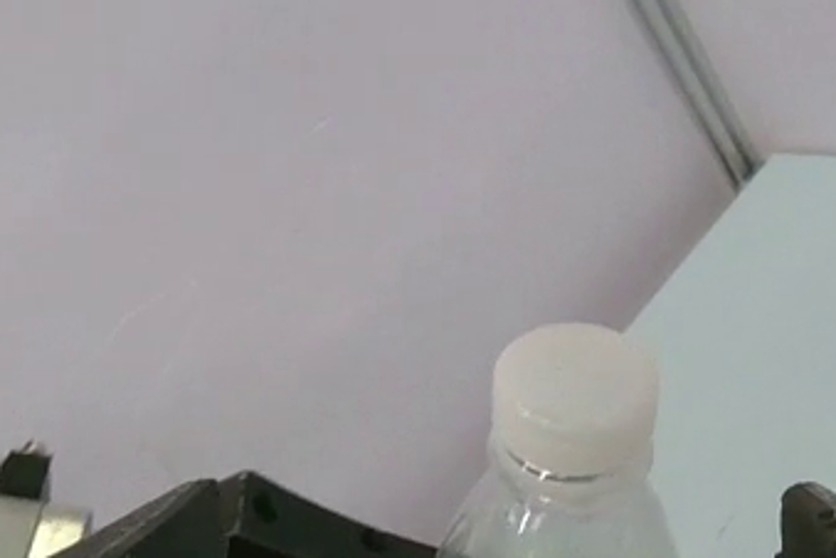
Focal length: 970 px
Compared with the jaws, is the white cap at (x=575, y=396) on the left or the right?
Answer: Right
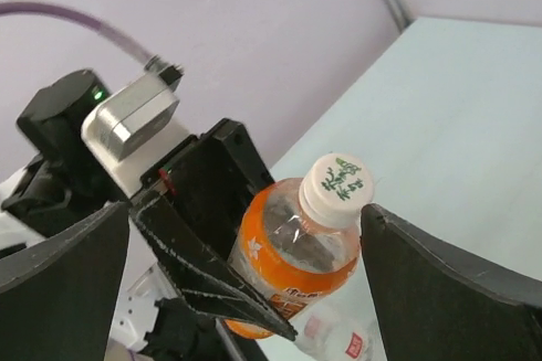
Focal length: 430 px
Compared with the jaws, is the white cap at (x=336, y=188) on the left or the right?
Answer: Right
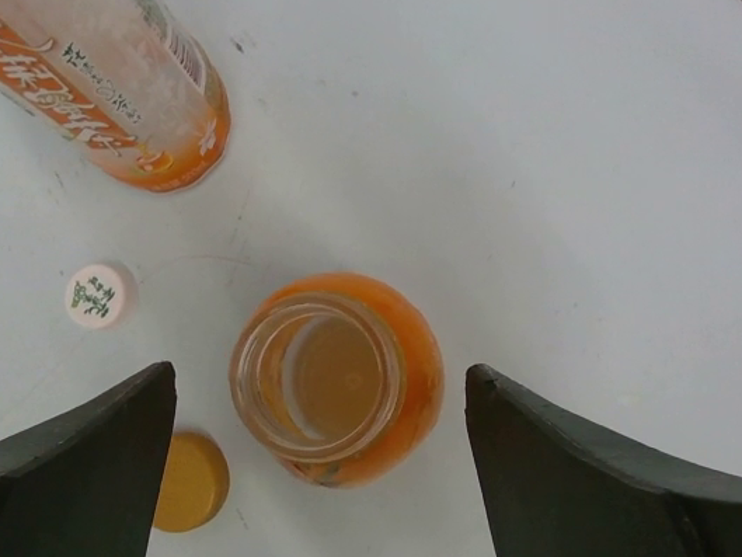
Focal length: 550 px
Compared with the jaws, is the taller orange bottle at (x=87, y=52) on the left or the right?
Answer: Left
